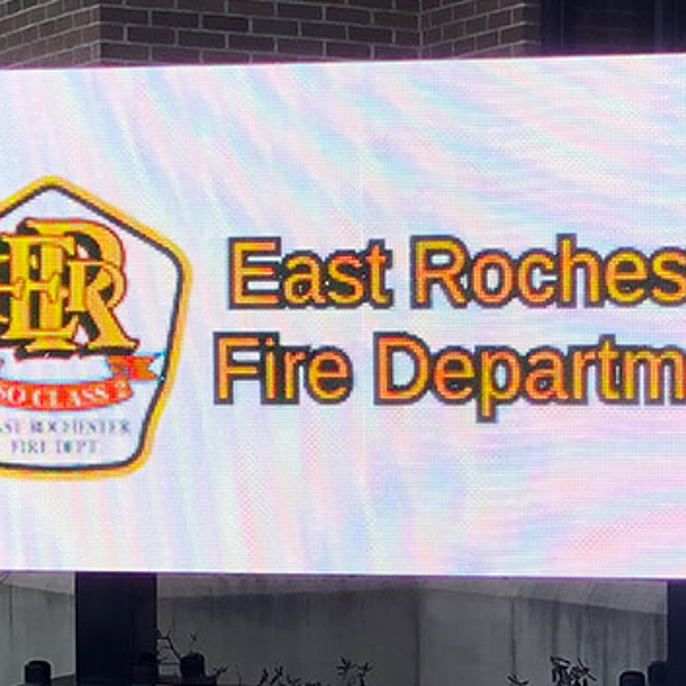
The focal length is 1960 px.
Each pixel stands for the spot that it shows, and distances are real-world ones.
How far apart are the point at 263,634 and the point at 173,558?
477cm

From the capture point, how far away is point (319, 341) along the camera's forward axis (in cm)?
599

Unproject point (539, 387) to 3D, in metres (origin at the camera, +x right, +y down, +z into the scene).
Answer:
(0.59, 0.13, 5.83)

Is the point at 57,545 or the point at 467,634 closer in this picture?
the point at 57,545

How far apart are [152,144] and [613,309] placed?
1523 millimetres

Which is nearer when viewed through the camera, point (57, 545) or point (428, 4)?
point (57, 545)

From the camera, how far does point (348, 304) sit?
5.96 metres

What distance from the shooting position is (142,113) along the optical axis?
614cm

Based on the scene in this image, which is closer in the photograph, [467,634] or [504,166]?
[504,166]

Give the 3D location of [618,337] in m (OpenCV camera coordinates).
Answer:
(0.82, -0.02, 5.78)

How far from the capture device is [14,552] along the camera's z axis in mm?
6238

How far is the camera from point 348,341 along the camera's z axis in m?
5.97

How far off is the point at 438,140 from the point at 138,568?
5.33 ft

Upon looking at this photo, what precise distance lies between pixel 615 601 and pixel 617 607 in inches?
2.1

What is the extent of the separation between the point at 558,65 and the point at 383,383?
1085 mm

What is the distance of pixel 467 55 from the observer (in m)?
11.3

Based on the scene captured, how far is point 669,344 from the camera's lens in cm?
575

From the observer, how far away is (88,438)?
6155 millimetres

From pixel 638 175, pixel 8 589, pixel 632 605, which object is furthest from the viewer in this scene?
pixel 8 589

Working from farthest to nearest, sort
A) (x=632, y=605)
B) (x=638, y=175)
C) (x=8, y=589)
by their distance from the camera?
1. (x=8, y=589)
2. (x=632, y=605)
3. (x=638, y=175)

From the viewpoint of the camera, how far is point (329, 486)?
19.7ft

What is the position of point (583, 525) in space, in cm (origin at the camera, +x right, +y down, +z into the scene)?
(72, 54, 580)

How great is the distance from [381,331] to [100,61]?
530cm
